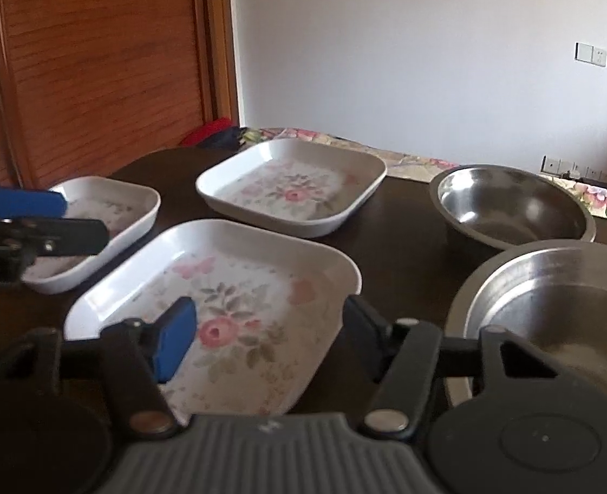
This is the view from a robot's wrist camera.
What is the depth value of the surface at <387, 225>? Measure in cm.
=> 30.4 centimetres from the camera.
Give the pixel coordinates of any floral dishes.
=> <214, 282>
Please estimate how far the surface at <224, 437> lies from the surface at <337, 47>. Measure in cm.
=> About 210.7 centimetres, straight-line.
